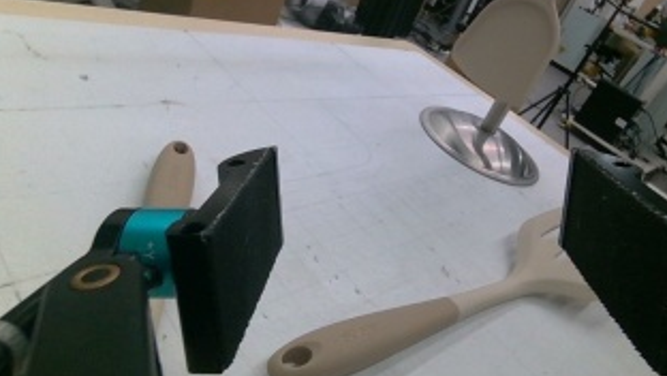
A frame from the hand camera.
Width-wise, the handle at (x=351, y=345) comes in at 0.021 m.
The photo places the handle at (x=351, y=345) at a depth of 0.206 m.
